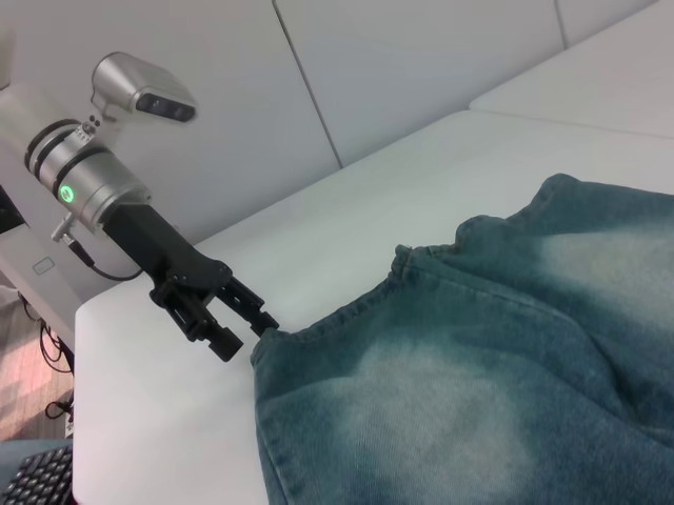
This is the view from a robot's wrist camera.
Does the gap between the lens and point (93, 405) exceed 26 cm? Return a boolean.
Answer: true
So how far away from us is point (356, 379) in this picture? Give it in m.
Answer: Its depth is about 0.444 m.
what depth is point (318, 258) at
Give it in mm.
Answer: 663 mm.
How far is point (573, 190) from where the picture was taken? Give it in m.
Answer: Point (573, 190) sits about 0.546 m away.
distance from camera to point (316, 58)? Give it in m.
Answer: It's roughly 0.832 m from the lens.
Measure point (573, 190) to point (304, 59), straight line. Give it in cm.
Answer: Estimated: 42.2 cm.
